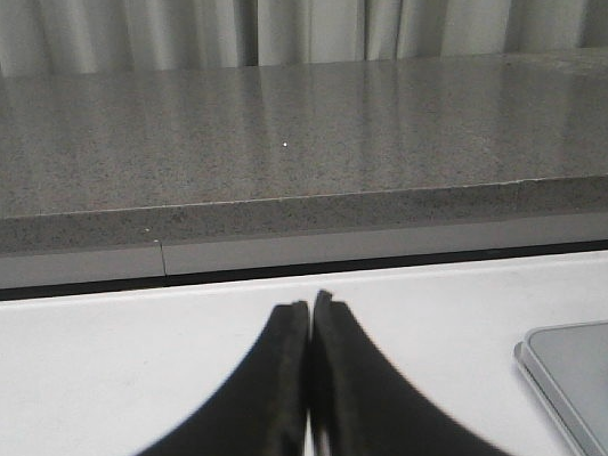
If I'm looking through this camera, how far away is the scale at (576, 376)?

The camera is 16.0 inches from the scale at (576, 376).

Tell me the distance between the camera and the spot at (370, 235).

About 23.1 inches.

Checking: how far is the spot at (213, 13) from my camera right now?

The depth is 42.3 inches.

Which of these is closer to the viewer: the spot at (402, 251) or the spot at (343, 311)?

The spot at (343, 311) sits closer.

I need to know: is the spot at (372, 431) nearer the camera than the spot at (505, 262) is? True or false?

True

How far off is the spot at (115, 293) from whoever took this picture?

Close to 22.8 inches.

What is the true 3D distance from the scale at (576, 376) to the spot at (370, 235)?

Somewhere around 9.5 inches.

